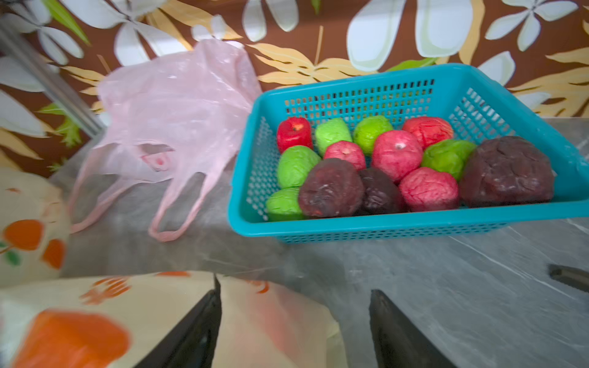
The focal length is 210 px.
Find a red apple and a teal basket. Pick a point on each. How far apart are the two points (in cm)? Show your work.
Red apple: at (293, 134), depth: about 34.2 cm
Teal basket: at (451, 92), depth: about 33.9 cm
Difference across the image: about 26.7 cm
Depth difference = 34.2 - 33.9 = 0.3 cm
Distance = sqrt(difference across the image^2 + depth difference^2) = sqrt(26.7^2 + 0.3^2) = 26.7 cm
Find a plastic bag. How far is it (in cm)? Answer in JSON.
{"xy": [179, 101], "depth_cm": 36.8}
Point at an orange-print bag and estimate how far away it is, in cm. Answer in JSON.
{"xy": [195, 318], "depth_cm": 7.4}
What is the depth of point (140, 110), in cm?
39.1
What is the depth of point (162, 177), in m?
0.418
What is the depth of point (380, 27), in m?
0.341
